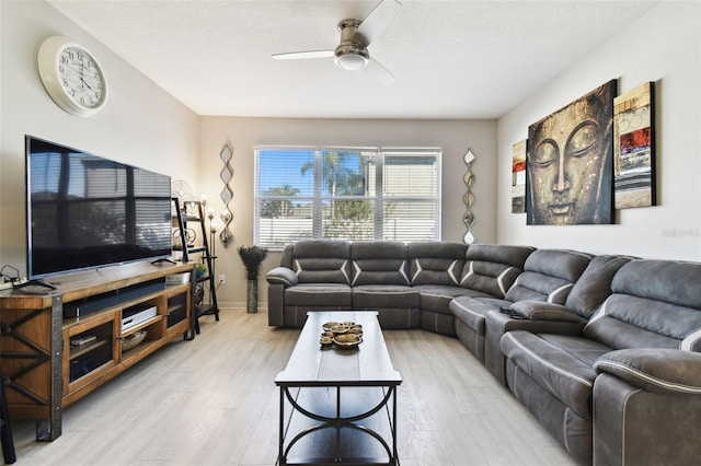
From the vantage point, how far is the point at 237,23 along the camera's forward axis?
7.86 feet

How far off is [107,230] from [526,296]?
356 cm

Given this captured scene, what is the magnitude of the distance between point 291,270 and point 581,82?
12.0ft

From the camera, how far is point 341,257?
166 inches

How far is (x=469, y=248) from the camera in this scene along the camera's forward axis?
4.09 metres

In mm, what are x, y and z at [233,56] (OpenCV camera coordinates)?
(-1057, -1602, 2859)

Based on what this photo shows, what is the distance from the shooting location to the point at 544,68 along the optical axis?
310cm

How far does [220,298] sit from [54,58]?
319 centimetres

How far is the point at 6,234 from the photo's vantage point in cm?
200

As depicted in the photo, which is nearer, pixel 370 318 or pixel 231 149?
pixel 370 318

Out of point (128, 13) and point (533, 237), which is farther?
point (533, 237)

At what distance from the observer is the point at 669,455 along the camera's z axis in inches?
51.3

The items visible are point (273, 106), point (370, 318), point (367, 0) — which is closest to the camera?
point (367, 0)

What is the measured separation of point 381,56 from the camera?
113 inches

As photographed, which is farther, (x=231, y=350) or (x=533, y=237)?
(x=533, y=237)

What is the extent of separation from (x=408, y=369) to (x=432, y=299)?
1.09 metres

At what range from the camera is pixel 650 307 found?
6.02 ft

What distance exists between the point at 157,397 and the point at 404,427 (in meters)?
1.69

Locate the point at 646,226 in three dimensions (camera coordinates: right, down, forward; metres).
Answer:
(2.14, -0.04, 2.28)

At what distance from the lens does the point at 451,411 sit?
2.01m

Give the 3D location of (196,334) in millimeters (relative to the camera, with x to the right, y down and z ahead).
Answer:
(-1703, 1121, 3492)

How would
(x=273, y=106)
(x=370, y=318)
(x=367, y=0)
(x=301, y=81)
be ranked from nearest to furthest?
(x=367, y=0) < (x=370, y=318) < (x=301, y=81) < (x=273, y=106)

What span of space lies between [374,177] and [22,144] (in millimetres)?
3595
